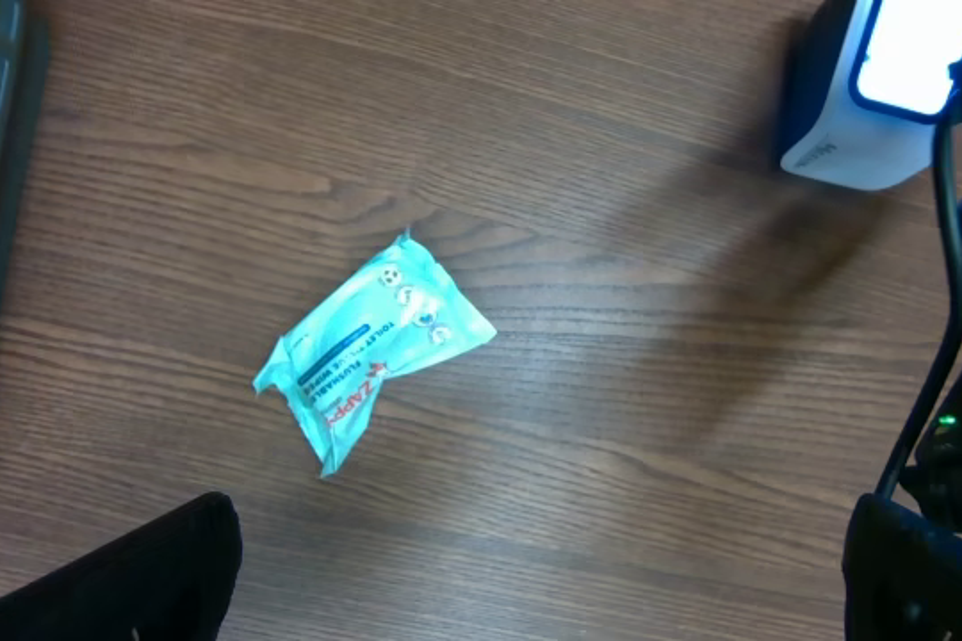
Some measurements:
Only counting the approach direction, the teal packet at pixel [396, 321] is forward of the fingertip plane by 22.4 cm.
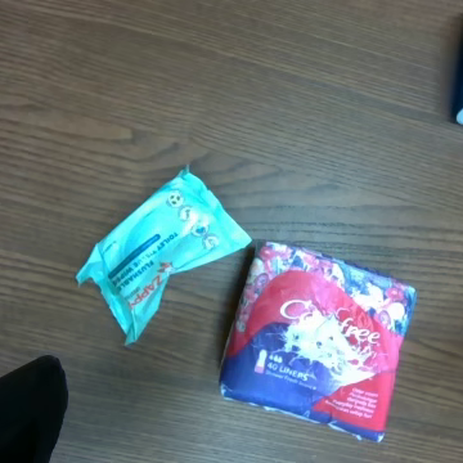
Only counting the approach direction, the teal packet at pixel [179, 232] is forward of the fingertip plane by 22.4 cm.
